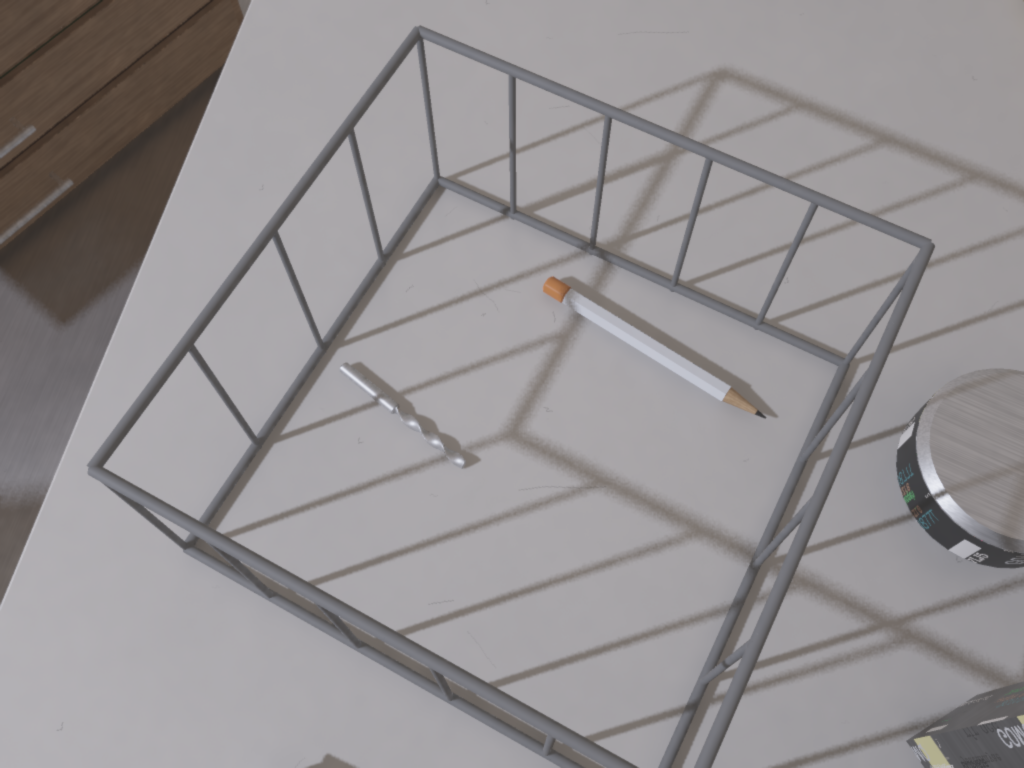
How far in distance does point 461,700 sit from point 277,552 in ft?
0.350

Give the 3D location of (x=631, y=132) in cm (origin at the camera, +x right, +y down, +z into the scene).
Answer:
(6.5, -13.7, 54.4)

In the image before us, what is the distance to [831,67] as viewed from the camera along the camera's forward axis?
56.1cm

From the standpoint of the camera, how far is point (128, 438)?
0.474 metres

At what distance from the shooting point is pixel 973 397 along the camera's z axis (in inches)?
17.39

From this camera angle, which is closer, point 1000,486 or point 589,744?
point 589,744

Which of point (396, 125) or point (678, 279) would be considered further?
point (396, 125)

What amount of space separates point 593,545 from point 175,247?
0.263m

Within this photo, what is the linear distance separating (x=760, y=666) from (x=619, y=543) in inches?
3.12

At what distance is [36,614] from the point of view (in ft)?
1.447

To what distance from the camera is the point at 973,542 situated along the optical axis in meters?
0.426

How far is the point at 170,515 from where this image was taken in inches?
13.44

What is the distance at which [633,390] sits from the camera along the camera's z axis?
1.583ft

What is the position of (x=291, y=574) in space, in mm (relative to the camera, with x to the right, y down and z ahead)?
(-73, 63, 333)

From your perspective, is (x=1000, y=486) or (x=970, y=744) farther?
(x=1000, y=486)

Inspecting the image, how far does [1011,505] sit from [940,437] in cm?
3.9

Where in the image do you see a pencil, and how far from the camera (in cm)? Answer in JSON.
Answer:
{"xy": [647, 345], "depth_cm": 48.2}

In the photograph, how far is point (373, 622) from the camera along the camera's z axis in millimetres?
326
